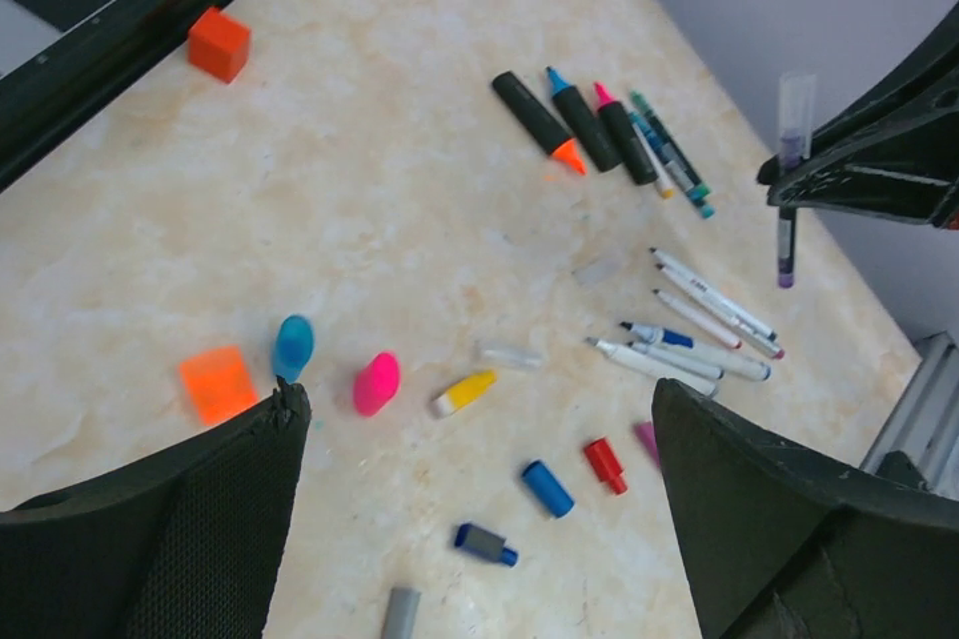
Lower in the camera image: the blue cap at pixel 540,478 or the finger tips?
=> the blue cap at pixel 540,478
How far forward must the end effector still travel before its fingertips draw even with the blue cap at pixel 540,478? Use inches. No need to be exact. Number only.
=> 2
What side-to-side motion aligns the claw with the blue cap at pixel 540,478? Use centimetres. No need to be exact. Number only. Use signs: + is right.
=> +3
